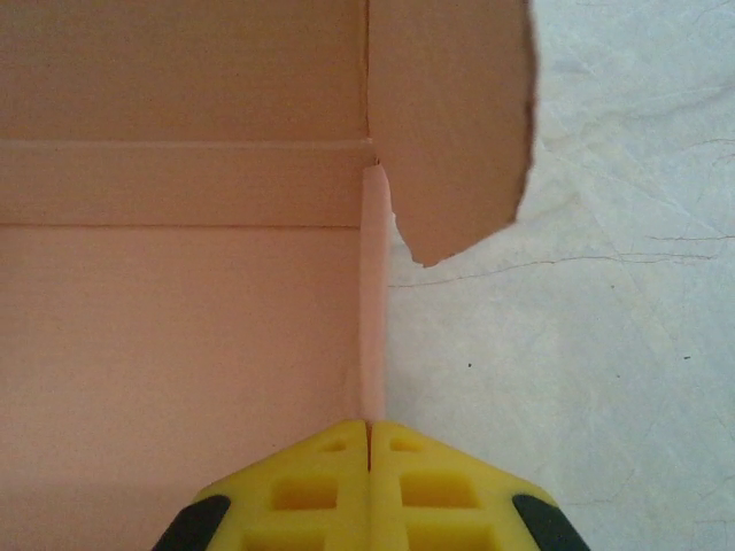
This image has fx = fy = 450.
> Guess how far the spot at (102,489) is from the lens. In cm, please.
Roughly 12.7 cm from the viewpoint.
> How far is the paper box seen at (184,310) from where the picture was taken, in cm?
Close to 13.9 cm.
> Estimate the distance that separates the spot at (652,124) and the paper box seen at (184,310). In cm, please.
Straight line: 17.4 cm.
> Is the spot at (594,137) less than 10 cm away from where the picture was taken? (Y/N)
N
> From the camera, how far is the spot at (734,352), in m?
Depth: 0.138 m.
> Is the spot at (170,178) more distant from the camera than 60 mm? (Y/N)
Y
